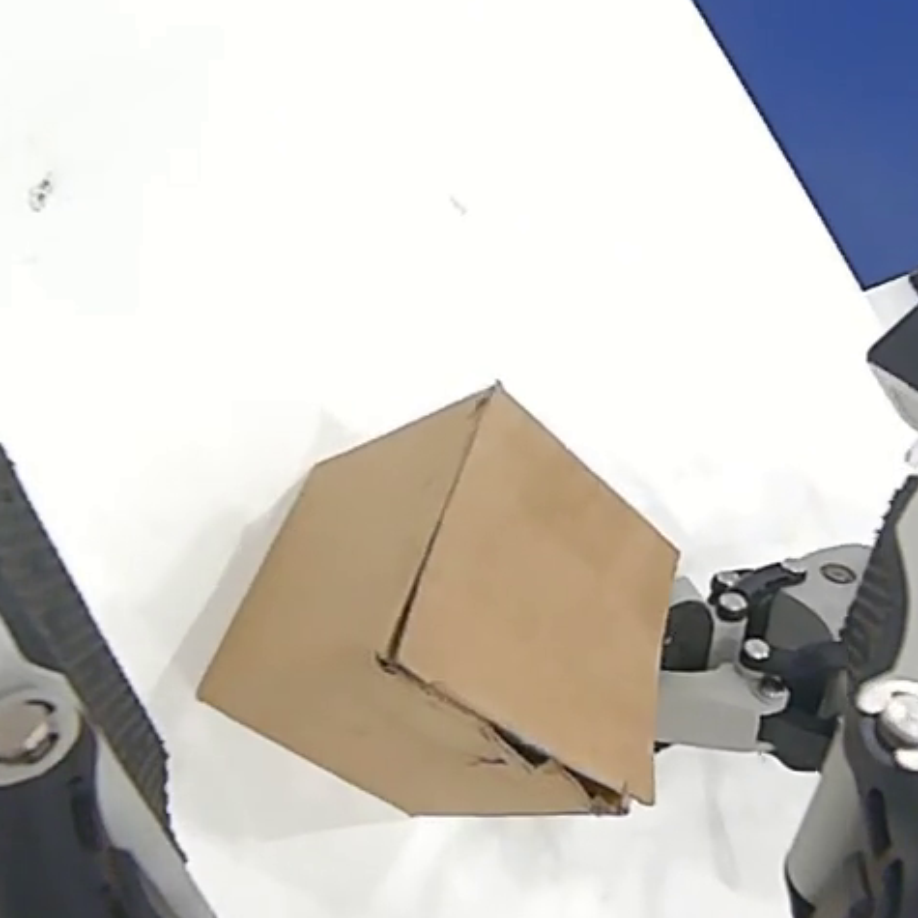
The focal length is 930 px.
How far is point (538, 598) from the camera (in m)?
0.221
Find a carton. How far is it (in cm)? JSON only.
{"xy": [453, 642], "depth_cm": 20.0}
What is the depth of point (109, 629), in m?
0.226
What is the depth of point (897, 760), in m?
0.088
